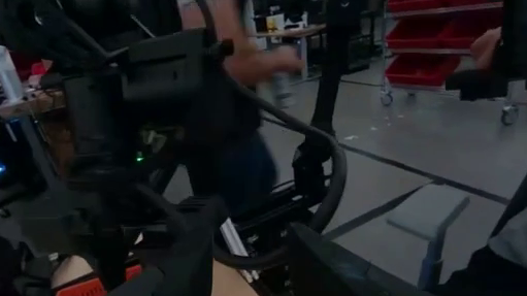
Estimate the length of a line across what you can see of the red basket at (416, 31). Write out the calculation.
True span ~ 45.9 cm
Edges: (390, 33), (439, 33)
Span in the image = 439 - 390 = 49 px
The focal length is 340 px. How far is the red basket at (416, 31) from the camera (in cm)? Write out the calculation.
Depth = focal length * true span / span in the image = 340 * 45.9 / 49 = 318.5 cm
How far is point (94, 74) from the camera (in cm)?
23.1
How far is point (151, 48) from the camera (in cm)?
23.1
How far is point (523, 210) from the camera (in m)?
0.61
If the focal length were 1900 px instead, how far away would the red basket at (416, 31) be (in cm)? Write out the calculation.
Depth = focal length * true span / span in the image = 1900 * 45.9 / 49 = 1779.8 cm
